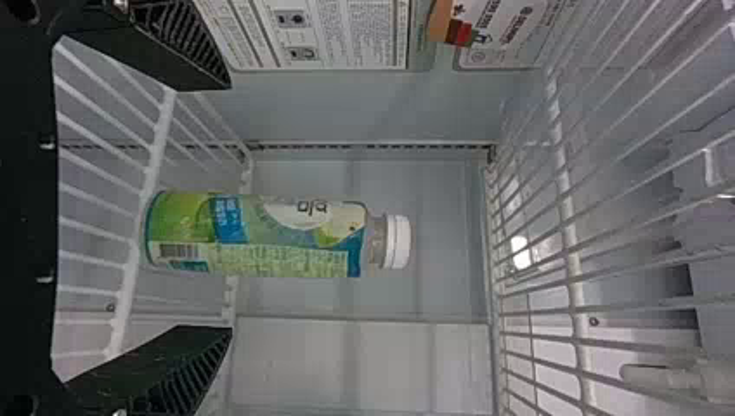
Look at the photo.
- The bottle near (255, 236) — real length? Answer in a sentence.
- Tip to tip, the bottle near (255, 236) measures about 177 mm.
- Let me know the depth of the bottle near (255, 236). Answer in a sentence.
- Along the camera's viewing axis, the bottle near (255, 236) is 249 mm out.
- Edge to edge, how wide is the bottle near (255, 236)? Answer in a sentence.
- The real-world width of the bottle near (255, 236) is close to 54 mm.
